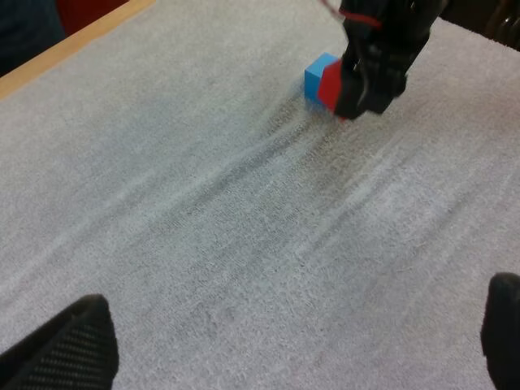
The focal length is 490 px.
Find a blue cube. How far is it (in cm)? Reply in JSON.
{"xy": [313, 72], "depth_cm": 57.4}
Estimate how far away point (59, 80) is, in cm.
65.1
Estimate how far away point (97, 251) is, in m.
0.492
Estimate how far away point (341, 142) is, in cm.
56.0
